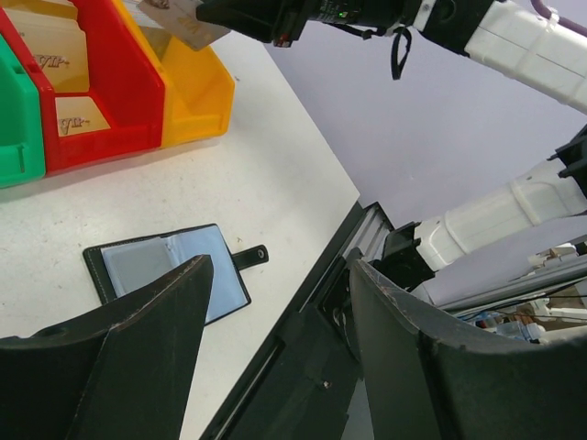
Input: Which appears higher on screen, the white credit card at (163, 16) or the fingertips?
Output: The white credit card at (163, 16).
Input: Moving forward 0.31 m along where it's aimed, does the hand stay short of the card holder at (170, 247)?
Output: Nope.
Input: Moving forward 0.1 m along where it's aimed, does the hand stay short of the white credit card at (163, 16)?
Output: Yep.
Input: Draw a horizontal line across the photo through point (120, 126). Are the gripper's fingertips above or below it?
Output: Below.
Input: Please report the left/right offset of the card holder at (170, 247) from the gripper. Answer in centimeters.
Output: 11.9 left
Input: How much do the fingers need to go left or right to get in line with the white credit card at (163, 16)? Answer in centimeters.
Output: 12.8 left
